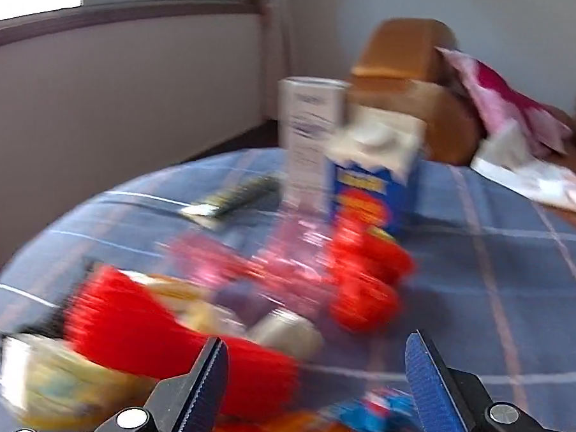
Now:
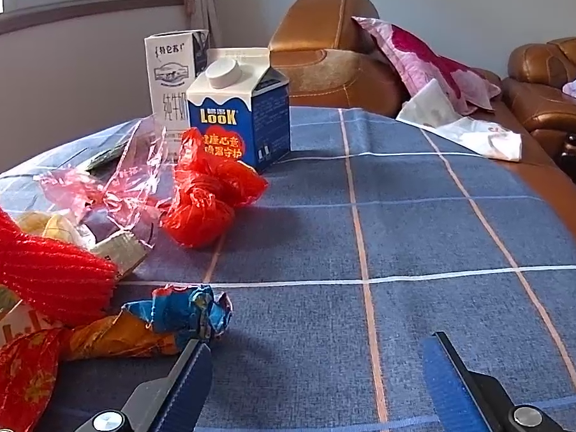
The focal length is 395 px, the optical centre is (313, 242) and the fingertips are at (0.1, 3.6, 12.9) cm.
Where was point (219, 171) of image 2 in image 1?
[381, 255]
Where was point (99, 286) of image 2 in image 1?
[289, 386]
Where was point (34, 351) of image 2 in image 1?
out of view
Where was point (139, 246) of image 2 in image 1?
[316, 336]
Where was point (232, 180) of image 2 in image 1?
[392, 263]
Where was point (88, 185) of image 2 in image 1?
[233, 257]
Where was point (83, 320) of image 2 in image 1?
[269, 416]
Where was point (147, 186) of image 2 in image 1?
[304, 264]
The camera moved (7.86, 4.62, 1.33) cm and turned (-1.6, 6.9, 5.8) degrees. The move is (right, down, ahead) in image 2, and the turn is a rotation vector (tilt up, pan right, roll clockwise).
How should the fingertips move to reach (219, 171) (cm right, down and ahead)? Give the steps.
Match in image 1: (381, 255)
Lens distortion: small
With the camera's turn undone = (381, 255) rotated by (1.6, -6.9, -5.8) degrees = (333, 239)
Parallax in x = 333 - 219 = 114 px
Pixels from centre = 333 - 313 = 20 px
Depth = (focal length * move right - pixels from centre * move ahead) / parallax = (395 * 7.86 - 20 * 1.33) / 114 = (3104.7 - 26.6) / 114 = 3078.1 / 114 = 27.0 cm
Right of the camera: about -6.6 cm
Down from the camera: about -5.0 cm
Offset = (right, down, depth) - fingertips = (-6.6, -5.0, 27.0) - (0.1, 3.6, 12.9) = (-6.7, -8.6, 14.1) cm
Is that point where the fingertips would close? no
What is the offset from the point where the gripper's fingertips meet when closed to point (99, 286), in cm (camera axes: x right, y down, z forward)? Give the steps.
Match in image 1: (289, 386)
Lens distortion: too large to triangulate
Depth: about 17.1 cm
Right of the camera: about -10.4 cm
Down from the camera: about 2.2 cm
Offset = (right, down, depth) - fingertips = (-10.4, 2.2, 17.1) - (0.1, 3.6, 12.9) = (-10.5, -1.4, 4.2) cm
Is that point where the fingertips would close? no
